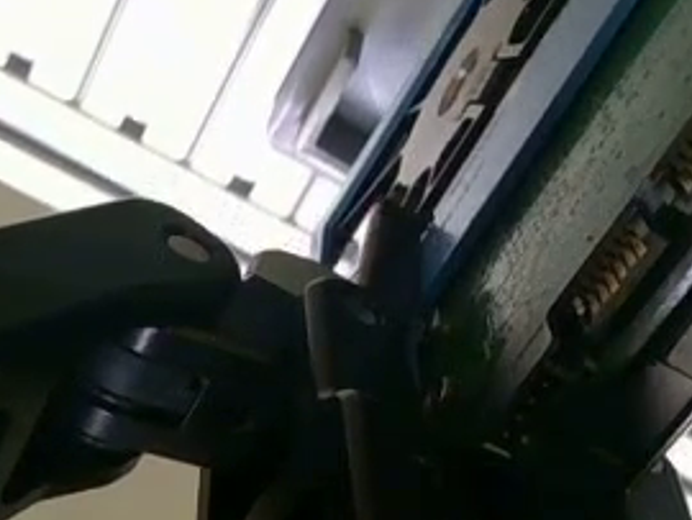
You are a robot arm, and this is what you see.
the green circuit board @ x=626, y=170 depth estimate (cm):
11
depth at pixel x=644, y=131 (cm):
11
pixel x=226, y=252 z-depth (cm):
12
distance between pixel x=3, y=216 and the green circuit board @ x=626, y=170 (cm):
30
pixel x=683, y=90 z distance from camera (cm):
10
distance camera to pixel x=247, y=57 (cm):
34
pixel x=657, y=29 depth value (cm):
11
